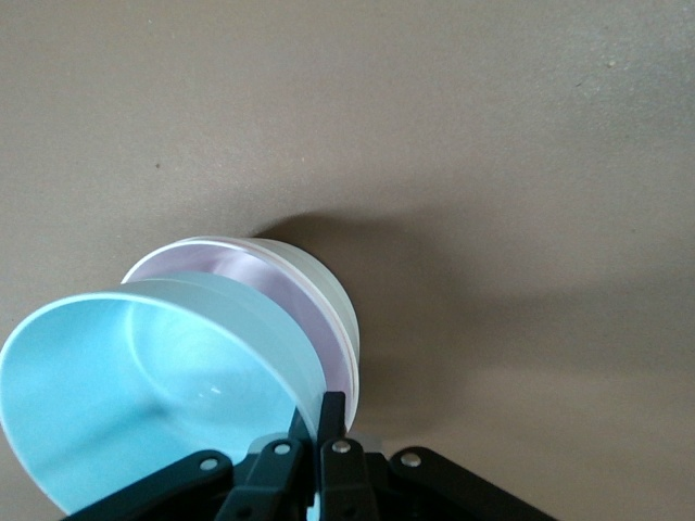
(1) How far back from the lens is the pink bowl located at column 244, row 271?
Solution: 0.195 m
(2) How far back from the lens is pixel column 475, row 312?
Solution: 0.195 m
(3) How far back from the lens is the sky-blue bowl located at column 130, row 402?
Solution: 0.171 m
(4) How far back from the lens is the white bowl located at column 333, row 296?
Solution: 0.186 m
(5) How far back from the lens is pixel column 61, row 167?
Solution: 0.238 m
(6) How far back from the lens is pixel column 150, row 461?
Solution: 0.164 m
